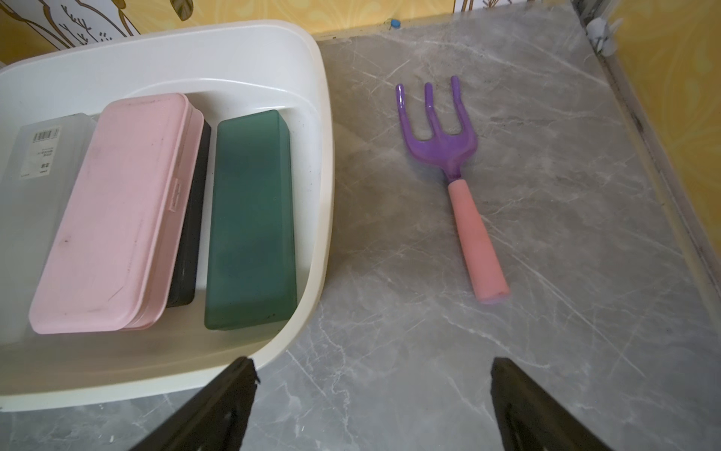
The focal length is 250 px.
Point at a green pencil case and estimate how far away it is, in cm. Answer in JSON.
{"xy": [249, 219], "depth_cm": 23.2}
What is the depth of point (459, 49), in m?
0.311
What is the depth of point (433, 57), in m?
0.311
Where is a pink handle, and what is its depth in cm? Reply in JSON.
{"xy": [460, 187], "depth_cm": 23.5}
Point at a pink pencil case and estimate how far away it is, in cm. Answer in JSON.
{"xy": [116, 211], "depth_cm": 21.1}
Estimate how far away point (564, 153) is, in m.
0.256
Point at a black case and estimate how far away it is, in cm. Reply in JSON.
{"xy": [191, 241], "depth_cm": 24.5}
